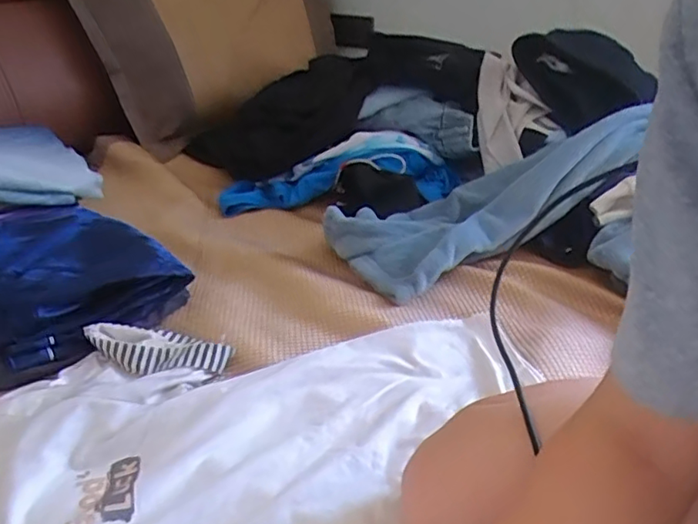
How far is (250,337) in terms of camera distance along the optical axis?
68.3 cm

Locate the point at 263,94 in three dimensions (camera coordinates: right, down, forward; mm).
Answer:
(-173, -340, 1190)

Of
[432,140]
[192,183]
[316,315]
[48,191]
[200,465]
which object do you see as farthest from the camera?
[192,183]

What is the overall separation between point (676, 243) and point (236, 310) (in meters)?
0.556

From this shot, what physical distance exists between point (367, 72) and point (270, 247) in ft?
1.357

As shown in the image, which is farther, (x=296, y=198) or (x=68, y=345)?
(x=296, y=198)

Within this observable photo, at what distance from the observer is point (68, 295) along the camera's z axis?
66.4 cm

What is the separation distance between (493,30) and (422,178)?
0.304m

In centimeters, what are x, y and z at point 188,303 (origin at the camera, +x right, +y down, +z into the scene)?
(-20.3, 5.3, 74.0)

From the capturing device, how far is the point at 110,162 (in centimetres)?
115.1

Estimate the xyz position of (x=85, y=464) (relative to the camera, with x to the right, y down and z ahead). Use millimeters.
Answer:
(-233, 179, 519)

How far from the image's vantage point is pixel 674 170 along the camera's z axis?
0.813 feet

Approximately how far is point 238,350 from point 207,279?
18.9cm

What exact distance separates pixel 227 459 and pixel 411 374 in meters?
0.210

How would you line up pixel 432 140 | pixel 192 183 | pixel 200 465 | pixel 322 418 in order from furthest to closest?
1. pixel 192 183
2. pixel 432 140
3. pixel 322 418
4. pixel 200 465

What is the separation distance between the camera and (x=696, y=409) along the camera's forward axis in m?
0.293

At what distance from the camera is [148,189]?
104.1 centimetres

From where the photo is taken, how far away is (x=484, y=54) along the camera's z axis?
3.420ft

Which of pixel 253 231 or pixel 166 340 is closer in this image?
pixel 166 340

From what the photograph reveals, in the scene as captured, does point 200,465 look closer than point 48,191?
Yes

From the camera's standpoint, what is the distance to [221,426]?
0.545 meters

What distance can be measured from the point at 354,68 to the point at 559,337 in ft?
2.123

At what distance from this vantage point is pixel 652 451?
31.6cm
